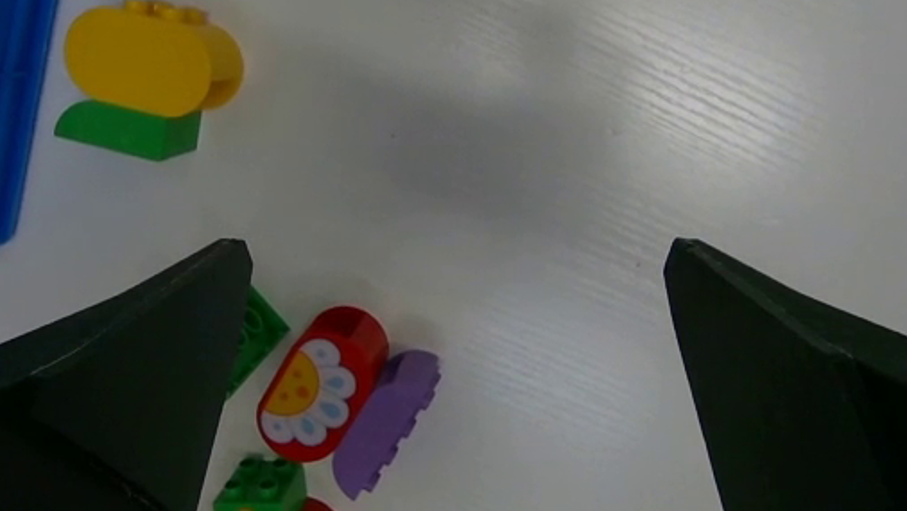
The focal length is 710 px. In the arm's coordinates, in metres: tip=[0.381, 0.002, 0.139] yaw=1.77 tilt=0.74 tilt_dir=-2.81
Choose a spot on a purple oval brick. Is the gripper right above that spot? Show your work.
Purple oval brick: at (405, 388)
Going straight down, the gripper lands at: (501, 158)
Offset right in the picture ≈ -0.037 m
Offset up in the picture ≈ -0.093 m
Picture right, in the arm's axes = (cos(yaw), sin(yaw)) = (cos(1.77), sin(1.77)) = (-0.198, 0.980)
Picture up, in the arm's axes = (-sin(yaw), cos(yaw)) = (-0.980, -0.198)
Move = offset right × picture right + offset up × picture up = -0.037 × (-0.198, 0.980) + (-0.093) × (-0.980, -0.198) = (0.098, -0.018) m
Target = tip + move = (0.381, 0.002) + (0.098, -0.018) = (0.479, -0.016) m
Length of the move = √(0.098² + (-0.018)²) = 0.100 m
Lined up (within 0.02 m)? 0.100 ≥ 0.02, so no
